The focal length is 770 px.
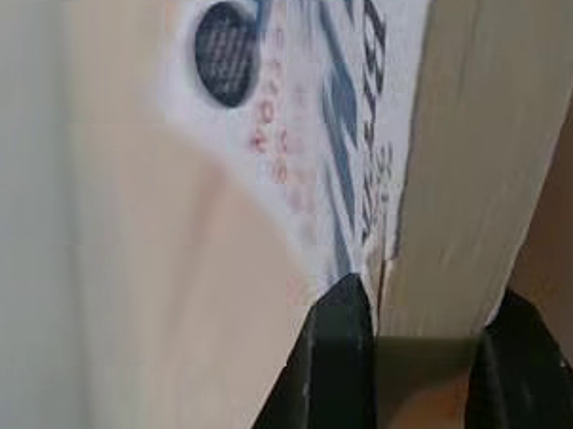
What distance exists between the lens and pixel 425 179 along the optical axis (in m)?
0.07

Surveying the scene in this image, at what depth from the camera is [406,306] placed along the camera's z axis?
0.259 feet

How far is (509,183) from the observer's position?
70 mm

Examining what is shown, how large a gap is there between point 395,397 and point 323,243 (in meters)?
0.07

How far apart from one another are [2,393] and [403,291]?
92.7 centimetres

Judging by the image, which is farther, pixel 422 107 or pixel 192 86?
pixel 192 86

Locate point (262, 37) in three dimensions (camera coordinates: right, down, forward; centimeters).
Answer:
(-0.5, -4.3, 18.8)

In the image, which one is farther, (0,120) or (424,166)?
(0,120)

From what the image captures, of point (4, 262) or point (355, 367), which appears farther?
point (4, 262)

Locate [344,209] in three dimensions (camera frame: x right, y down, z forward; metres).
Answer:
(0.009, -0.001, 0.112)

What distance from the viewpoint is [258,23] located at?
18.9cm

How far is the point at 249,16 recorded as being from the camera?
0.19 metres

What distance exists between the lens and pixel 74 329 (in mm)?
906

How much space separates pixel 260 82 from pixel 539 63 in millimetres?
136

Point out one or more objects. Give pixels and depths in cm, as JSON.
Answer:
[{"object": "book", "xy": [376, 44], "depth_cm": 7.8}]

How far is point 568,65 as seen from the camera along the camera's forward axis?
6.4 centimetres

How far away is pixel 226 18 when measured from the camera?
20.5 centimetres

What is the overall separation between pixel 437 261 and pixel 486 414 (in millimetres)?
18
